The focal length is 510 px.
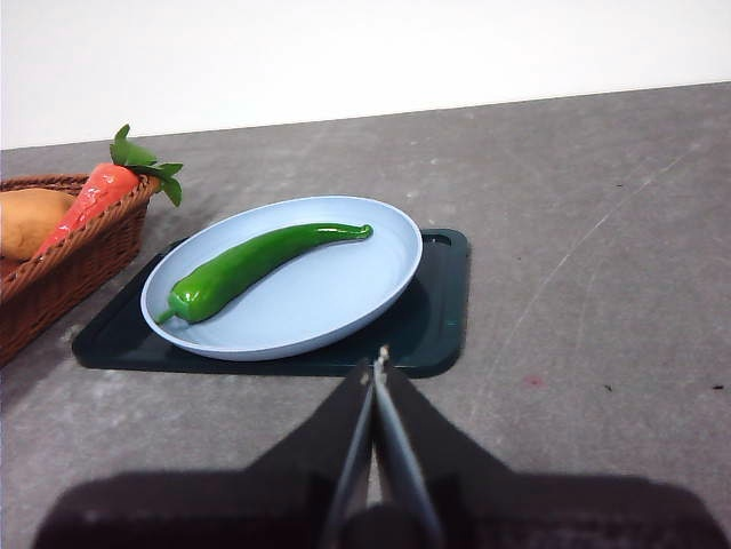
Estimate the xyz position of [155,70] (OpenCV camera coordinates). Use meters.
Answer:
(-0.316, -0.292, 0.748)

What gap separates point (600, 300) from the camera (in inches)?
12.90

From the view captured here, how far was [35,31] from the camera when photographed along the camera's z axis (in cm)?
74.0

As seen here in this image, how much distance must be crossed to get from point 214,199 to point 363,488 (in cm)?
50.2

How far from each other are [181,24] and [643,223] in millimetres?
639

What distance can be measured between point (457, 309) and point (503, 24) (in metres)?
0.474

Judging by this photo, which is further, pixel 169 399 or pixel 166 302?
pixel 166 302

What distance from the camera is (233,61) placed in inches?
28.52

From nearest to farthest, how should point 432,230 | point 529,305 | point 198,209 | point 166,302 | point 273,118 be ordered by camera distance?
point 529,305, point 166,302, point 432,230, point 198,209, point 273,118

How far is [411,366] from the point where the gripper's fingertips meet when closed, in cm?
17.3

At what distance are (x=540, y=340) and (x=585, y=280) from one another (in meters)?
0.069

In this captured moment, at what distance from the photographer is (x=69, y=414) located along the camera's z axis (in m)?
0.310

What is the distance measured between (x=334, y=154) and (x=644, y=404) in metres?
0.464

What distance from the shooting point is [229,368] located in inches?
12.70

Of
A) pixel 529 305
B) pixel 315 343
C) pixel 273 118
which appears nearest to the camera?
pixel 315 343

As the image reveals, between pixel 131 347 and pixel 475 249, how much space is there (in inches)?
10.14

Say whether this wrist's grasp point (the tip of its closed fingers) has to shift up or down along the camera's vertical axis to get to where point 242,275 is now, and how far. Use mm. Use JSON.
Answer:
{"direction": "up", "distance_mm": 28}

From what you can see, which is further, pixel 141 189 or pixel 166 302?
pixel 141 189

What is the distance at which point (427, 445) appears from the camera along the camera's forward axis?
8.7 cm

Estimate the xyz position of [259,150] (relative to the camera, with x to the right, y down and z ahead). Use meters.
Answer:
(-0.152, -0.162, 0.681)

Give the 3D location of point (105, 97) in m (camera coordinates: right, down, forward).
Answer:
(-0.407, -0.265, 0.783)

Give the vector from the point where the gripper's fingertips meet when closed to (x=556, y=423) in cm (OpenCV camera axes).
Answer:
(8.9, 4.5, 13.2)

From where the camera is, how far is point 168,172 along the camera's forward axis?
47.0 cm

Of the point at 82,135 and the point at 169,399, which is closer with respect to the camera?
the point at 169,399

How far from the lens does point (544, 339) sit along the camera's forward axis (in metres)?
0.306

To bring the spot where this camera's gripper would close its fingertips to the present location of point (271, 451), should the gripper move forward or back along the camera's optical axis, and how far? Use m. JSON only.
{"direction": "back", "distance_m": 0.037}

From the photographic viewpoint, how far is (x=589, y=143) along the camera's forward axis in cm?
54.1
